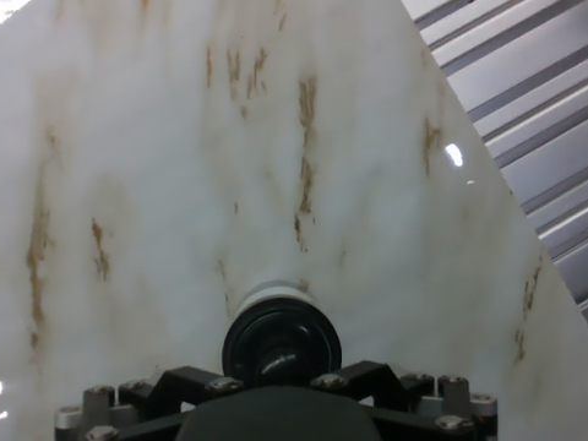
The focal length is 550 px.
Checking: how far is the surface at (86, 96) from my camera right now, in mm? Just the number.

399

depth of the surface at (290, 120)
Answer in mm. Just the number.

407

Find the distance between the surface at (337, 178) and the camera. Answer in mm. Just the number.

408

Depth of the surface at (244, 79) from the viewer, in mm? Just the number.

405

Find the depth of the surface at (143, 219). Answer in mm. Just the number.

400

